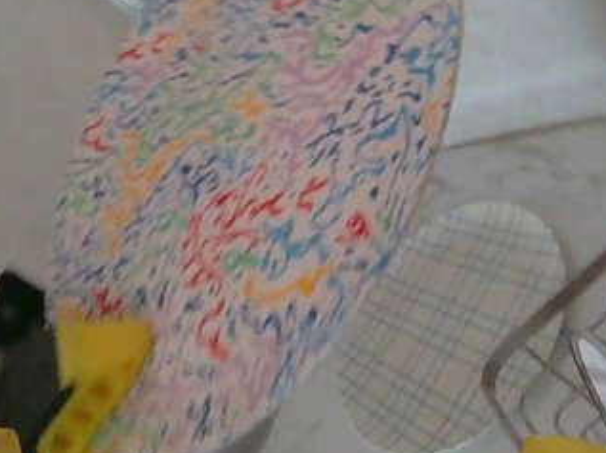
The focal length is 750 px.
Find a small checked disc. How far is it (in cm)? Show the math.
Pixel: (448, 327)
Opposite edges: (378, 450), (506, 202)
Size in the image = √((506 - 378)² + (450 - 202)²) = 279 px
Physical size ≈ 25.3 cm
Distance from the camera = focal length × physical size / size in the image = 750 × 25.3 / 279 = 68.0 cm
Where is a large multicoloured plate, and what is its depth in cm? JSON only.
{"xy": [266, 136], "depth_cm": 28.1}
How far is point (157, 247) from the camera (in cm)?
31.5
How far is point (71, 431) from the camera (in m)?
0.277
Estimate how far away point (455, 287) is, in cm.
69.3
